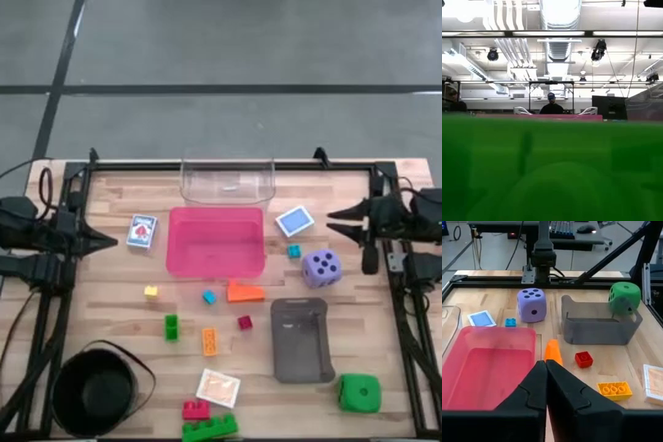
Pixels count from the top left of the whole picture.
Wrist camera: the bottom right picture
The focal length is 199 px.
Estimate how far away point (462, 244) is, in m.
4.049
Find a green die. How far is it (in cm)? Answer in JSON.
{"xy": [624, 297], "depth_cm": 59.7}
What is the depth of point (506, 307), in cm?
68.5
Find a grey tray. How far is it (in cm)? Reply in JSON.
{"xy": [599, 326], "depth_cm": 49.5}
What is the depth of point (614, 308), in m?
0.626
